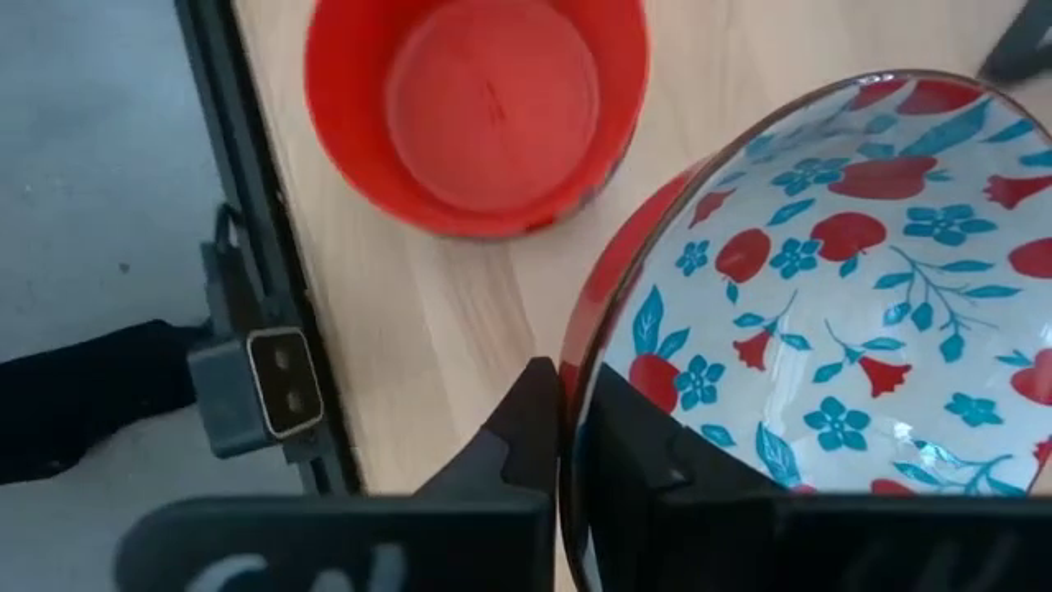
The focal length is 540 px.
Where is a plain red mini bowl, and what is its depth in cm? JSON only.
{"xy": [477, 92], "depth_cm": 23.2}
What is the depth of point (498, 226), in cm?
19.5
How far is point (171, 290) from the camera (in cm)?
109.8
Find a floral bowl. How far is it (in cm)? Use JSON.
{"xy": [816, 290], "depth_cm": 14.2}
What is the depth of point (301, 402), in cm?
23.1
